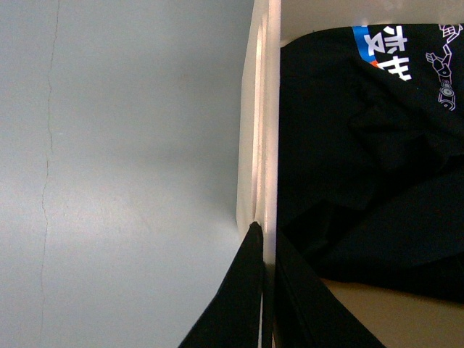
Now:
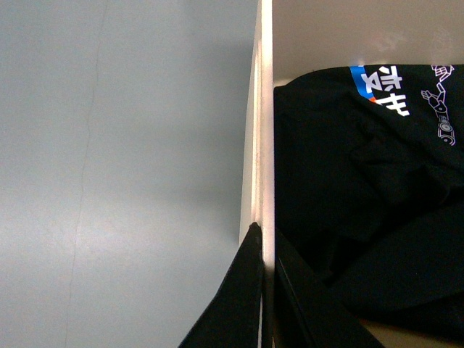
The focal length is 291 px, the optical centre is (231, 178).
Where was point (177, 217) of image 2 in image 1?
[171, 332]
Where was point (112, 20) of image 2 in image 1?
[65, 42]
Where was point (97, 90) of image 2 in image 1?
[50, 154]
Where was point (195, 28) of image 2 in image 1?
[189, 59]
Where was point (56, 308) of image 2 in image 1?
out of view
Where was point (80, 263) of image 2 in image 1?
out of view
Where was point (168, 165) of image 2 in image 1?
[157, 263]
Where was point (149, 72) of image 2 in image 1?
[125, 127]
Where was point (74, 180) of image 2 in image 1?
[28, 286]
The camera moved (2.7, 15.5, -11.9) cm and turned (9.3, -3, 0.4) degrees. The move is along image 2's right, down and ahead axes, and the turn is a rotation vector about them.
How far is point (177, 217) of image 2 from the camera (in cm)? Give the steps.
Match in image 1: (171, 332)
Lens distortion: small
Corrected for the turn = (171, 332) rotated by (-9.3, 3, -0.4) degrees = (182, 397)
Shift in y = 397 - 217 = 180 px
Pixels from centre = 397 - 178 = 219 px
Depth = (focal length * move down - pixels from centre * move ahead) / shift = (291 * 15.5 - 219 * (-11.9)) / 180 = (4510.5 - (-2606.1)) / 180 = 7116.6 / 180 = 39.5 cm
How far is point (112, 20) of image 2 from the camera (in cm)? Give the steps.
Match in image 1: (65, 42)
Lens distortion: small
Corrected for the turn = (65, 42) rotated by (-9.3, 3, -0.4) degrees = (93, 100)
Shift in y = 100 - 20 = 80 px
Pixels from centre = 100 - 178 = -78 px
Depth = (focal length * move down - pixels from centre * move ahead) / shift = (291 * 15.5 - (-78) * (-11.9)) / 80 = (4510.5 - 928.2) / 80 = 3582.3 / 80 = 44.8 cm
